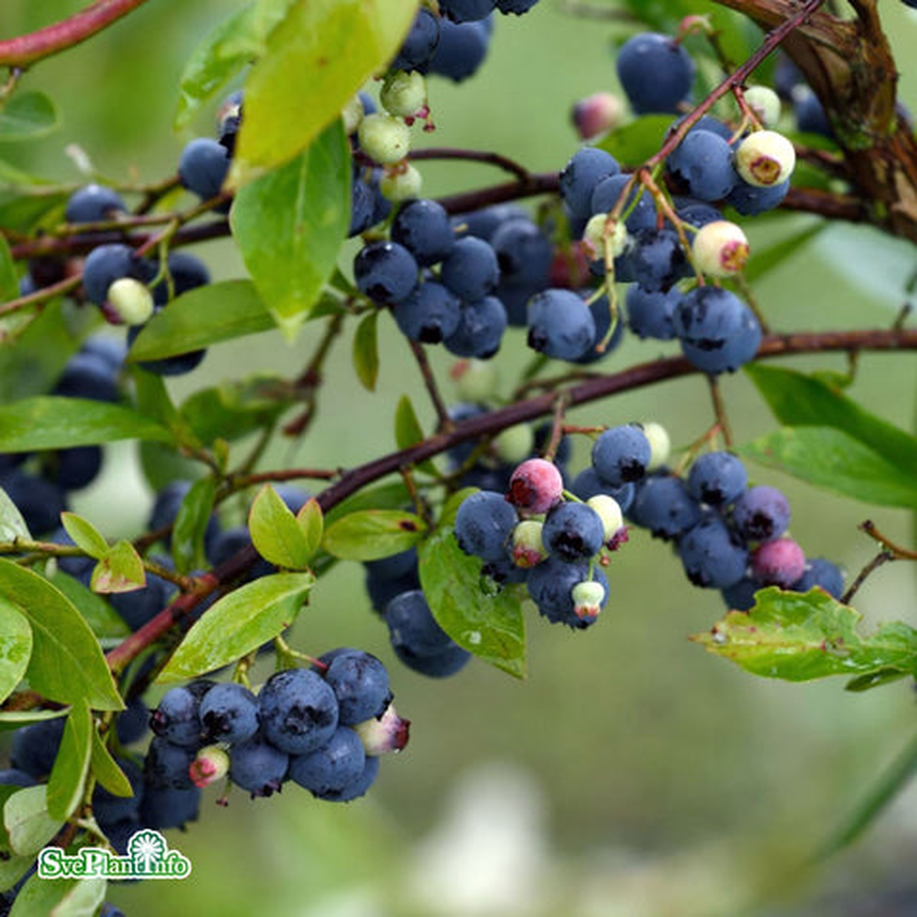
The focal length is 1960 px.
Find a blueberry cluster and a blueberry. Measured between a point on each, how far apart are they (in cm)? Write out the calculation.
Blueberry cluster: pixel (279, 730), depth ≈ 33.2 cm
Blueberry: pixel (297, 711), depth ≈ 33.1 cm
Gap across the image ≈ 0.4 cm
Depth gap = 33.2 − 33.1 = 0.1 cm
Total distance = √(gap across the image² + depth gap²) = √(0.4² + 0.1²) = 0.4 cm
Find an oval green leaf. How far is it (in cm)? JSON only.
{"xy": [295, 226], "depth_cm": 30.5}
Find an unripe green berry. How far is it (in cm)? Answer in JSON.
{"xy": [765, 159], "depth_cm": 32.9}
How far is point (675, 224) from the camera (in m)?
0.333
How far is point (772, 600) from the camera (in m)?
0.353
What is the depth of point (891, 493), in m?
0.388
